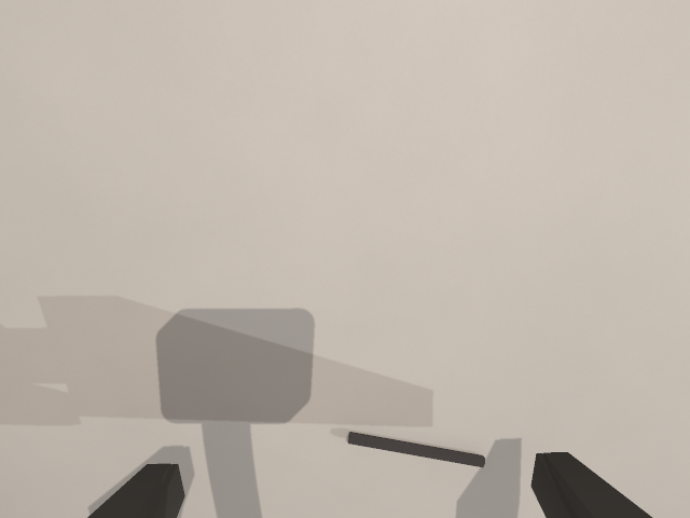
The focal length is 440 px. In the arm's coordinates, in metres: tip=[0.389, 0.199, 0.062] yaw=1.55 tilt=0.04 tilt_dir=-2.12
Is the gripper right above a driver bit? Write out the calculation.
Driver bit: at (416, 449)
Where the gripper would land: (357, 425)
Error right in the picture: about 0.019 m
Error up in the picture: about -0.008 m
Picture right, in the arm's axes = (cos(yaw), sin(yaw)) = (cos(1.55), sin(1.55)) = (0.021, 1.000)
Picture up, in the arm's axes = (-sin(yaw), cos(yaw)) = (-1.000, 0.021)
Move = error right * picture right + error up * picture up = 0.019 * (0.021, 1.000) + (-0.008) * (-1.000, 0.021) = (0.008, 0.019) m
Target = tip + move = (0.389, 0.199) + (0.008, 0.019) = (0.397, 0.218) m
Distance to move = sqrt(0.008^2 + 0.019^2) = 0.021 m
Lined up (within 0.02 m)? 0.021 >= 0.02, so no
